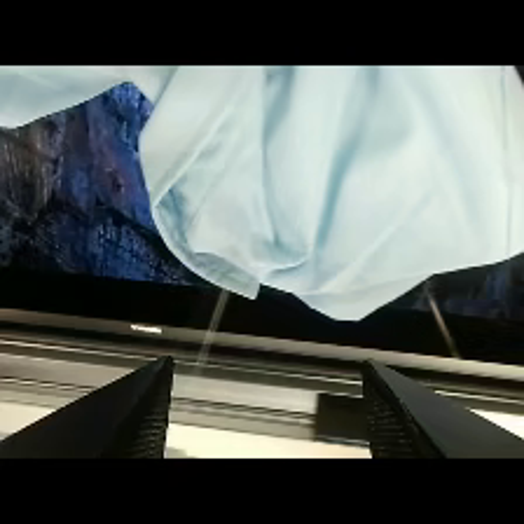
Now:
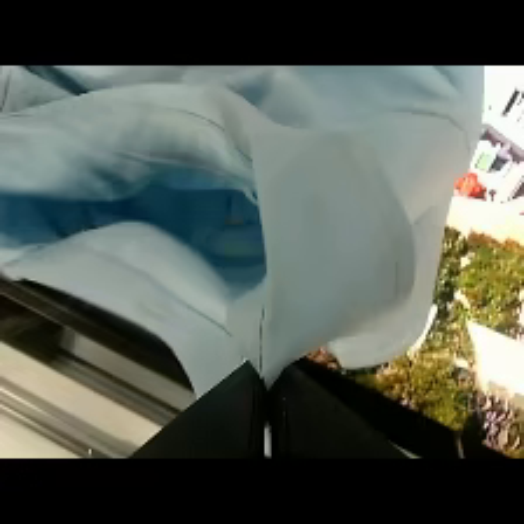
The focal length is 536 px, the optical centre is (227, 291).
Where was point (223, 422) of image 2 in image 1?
on the gripper
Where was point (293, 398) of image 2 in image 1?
on the gripper
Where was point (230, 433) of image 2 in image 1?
on the gripper
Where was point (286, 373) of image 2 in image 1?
on the gripper
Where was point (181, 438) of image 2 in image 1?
on the gripper
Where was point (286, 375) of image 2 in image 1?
on the gripper
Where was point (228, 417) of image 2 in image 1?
on the gripper
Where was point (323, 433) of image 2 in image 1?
on the gripper
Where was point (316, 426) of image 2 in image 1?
on the gripper
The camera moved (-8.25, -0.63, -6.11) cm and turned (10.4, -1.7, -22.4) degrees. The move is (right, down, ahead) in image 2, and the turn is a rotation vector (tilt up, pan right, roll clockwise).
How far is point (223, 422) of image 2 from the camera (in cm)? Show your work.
In image 1: it moves with the camera, so can't triangulate
Depth by eye ≈ 11.7 cm
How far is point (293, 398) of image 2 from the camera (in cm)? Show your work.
In image 1: it moves with the camera, so can't triangulate
Depth by eye ≈ 13.1 cm
